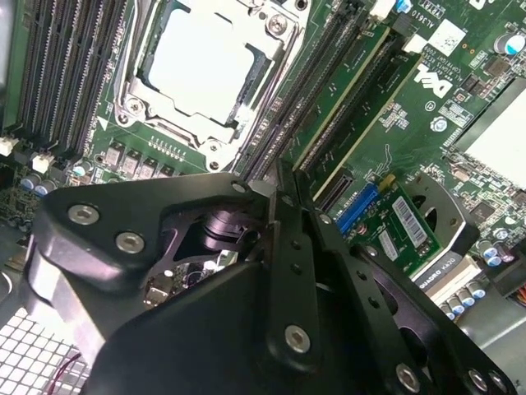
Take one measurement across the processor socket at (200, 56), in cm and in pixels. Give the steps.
True size ≈ 6.7 cm
Edges: (146, 28), (272, 93)
Apparent size = √((272 − 146)² + (93 − 28)²) = 142 px
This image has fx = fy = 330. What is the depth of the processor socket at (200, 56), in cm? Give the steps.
Depth = focal length × true size ÷ apparent size = 330 × 6.7 ÷ 142 = 15.6 cm
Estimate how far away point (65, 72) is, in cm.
16.7
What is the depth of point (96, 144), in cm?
18.8
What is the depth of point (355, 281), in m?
0.092
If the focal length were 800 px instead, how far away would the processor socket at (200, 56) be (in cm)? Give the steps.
Depth = focal length × true size ÷ apparent size = 800 × 6.7 ÷ 142 = 37.7 cm
